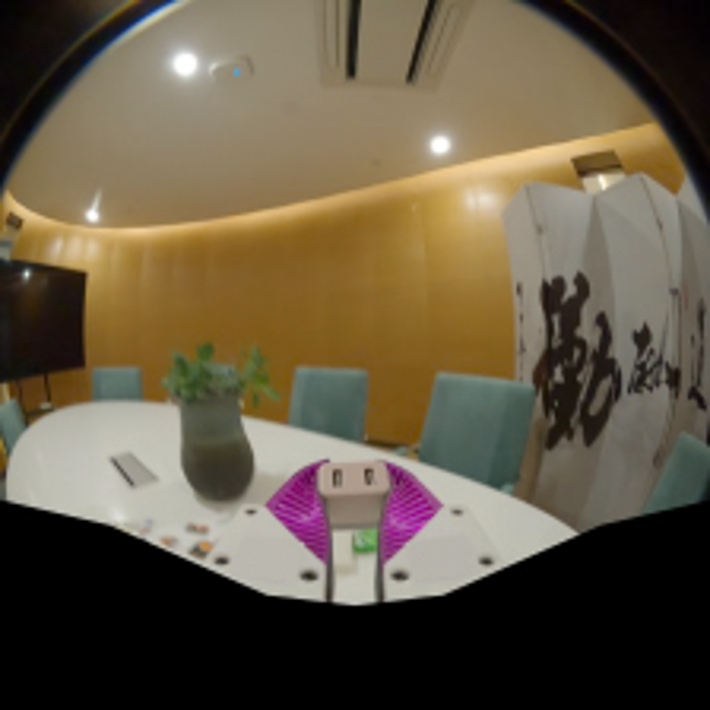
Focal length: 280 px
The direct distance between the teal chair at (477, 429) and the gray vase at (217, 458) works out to 929 millimetres.
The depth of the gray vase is 536 millimetres.
